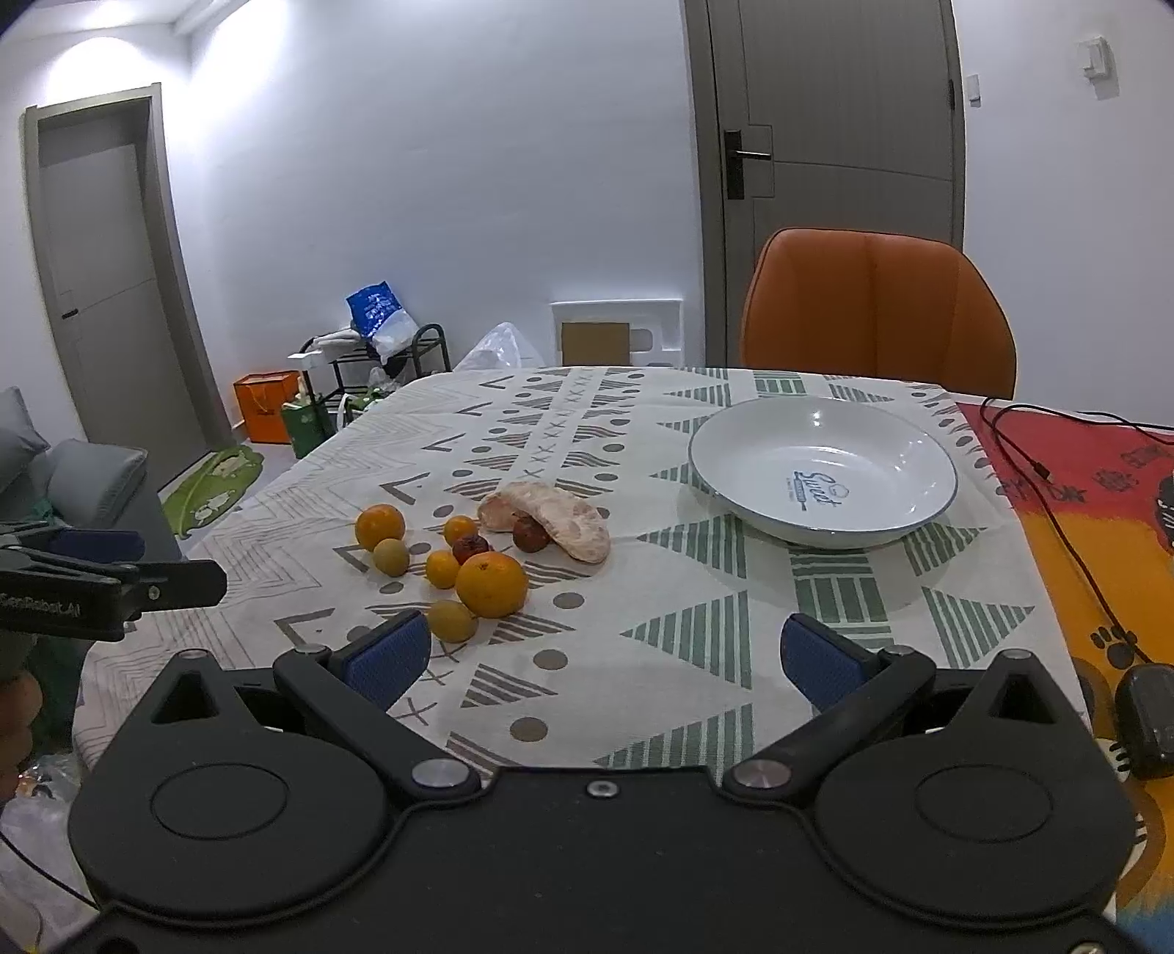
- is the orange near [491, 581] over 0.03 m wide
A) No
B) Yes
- B)
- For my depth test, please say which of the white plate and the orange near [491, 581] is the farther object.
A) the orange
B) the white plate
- B)
